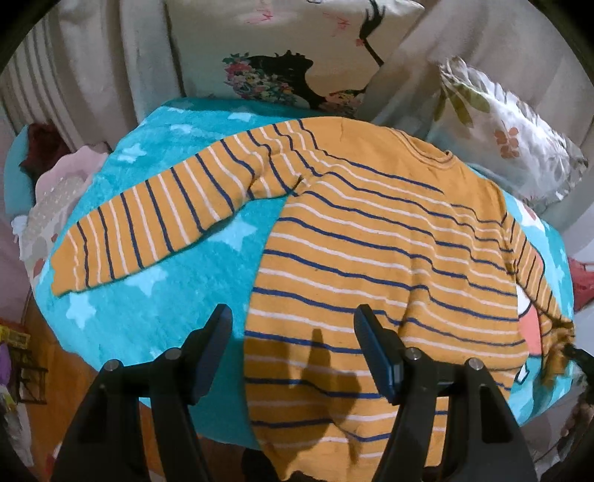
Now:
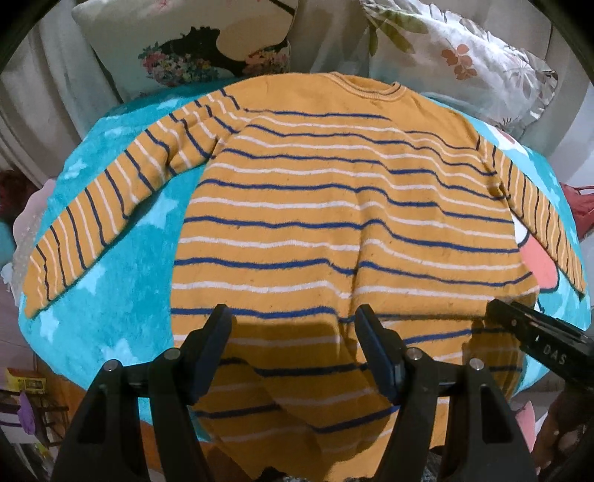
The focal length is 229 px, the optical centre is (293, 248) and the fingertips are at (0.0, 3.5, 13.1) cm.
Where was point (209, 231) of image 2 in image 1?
[291, 269]
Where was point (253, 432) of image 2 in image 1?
[303, 440]
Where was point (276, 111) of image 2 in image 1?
[351, 161]
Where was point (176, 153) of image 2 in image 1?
[258, 178]
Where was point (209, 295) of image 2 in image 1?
[290, 326]
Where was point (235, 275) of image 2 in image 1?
[313, 312]
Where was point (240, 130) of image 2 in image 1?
[321, 174]
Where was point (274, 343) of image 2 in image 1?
[341, 372]
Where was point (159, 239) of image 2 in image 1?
[235, 261]
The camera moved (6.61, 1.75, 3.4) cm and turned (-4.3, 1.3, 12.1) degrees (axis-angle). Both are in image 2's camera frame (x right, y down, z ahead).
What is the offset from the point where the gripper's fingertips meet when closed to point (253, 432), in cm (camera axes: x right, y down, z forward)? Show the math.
Same point in image 1: (303, 440)
Lens distortion: too large to triangulate
Estimated depth ≈ 12.1 cm
Right of the camera ≈ -2.8 cm
Down from the camera ≈ 13.0 cm
Offset = (right, down, depth) - fingertips = (-2.8, 13.0, 12.1) - (0.0, 3.5, 13.1) = (-2.8, 9.5, -1.0) cm
Between the fingers? no
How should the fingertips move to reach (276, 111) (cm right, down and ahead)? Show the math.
Same point in image 1: (351, 161)
Lens distortion: too large to triangulate
Estimated depth ≈ 24.6 cm
Right of the camera ≈ -2.2 cm
Down from the camera ≈ -17.0 cm
Offset = (right, down, depth) - fingertips = (-2.2, -17.0, 24.6) - (0.0, 3.5, 13.1) = (-2.2, -20.5, 11.5) cm
Between the fingers? no
